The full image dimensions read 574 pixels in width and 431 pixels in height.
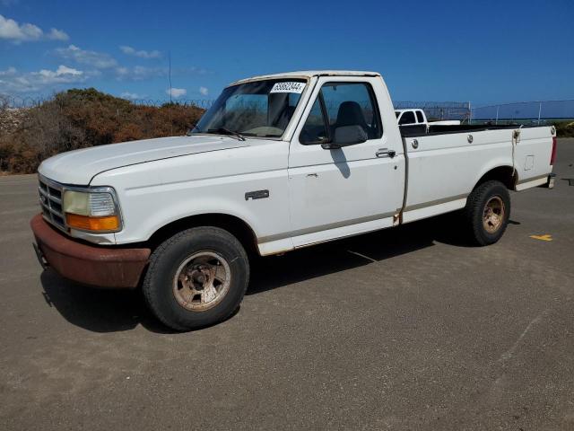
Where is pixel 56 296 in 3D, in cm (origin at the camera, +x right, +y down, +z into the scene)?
(-221, 78, 460)

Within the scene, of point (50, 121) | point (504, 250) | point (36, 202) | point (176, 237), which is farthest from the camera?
point (50, 121)

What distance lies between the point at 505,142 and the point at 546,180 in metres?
1.25

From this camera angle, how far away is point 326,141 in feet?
14.3

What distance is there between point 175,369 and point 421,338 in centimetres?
185

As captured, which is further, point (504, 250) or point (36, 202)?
point (36, 202)

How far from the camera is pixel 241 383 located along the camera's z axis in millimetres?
3115

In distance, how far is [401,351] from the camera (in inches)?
138

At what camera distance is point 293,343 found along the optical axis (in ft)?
12.0

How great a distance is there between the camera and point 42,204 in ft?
14.0

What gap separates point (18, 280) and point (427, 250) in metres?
4.70

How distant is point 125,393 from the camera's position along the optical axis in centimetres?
301

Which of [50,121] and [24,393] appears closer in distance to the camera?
[24,393]

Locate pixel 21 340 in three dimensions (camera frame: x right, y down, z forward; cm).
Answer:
(-206, 97, 373)

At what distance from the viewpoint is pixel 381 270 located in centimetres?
528

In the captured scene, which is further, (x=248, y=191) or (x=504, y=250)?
(x=504, y=250)

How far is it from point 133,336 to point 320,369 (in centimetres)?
155

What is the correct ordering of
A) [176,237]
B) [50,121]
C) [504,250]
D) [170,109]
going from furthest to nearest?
[170,109]
[50,121]
[504,250]
[176,237]

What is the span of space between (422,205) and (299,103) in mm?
1907

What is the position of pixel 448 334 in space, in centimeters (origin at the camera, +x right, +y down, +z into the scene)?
(126, 93, 375)

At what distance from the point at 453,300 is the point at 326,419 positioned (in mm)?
2176

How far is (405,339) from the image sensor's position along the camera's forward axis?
3.68 metres

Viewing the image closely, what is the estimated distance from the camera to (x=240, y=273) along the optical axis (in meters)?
3.99
